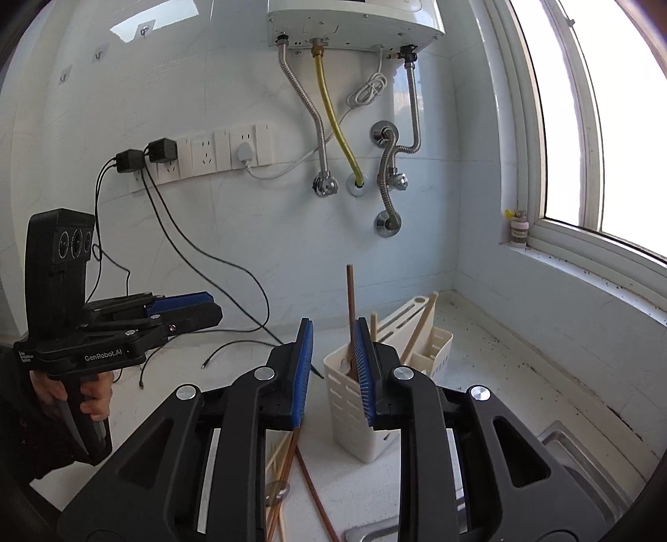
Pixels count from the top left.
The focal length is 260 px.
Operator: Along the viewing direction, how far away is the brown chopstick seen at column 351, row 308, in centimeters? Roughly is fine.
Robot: It's about 30 cm away.
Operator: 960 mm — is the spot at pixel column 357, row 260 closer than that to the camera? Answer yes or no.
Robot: yes
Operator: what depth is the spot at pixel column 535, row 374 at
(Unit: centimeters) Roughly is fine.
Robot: Estimated at 36 cm.
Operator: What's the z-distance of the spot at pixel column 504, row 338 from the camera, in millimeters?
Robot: I'd say 476 mm.
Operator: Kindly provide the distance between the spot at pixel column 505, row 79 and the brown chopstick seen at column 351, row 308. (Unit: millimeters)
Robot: ~619 mm
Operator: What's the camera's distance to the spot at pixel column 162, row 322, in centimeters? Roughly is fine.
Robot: I'd estimate 14 cm.
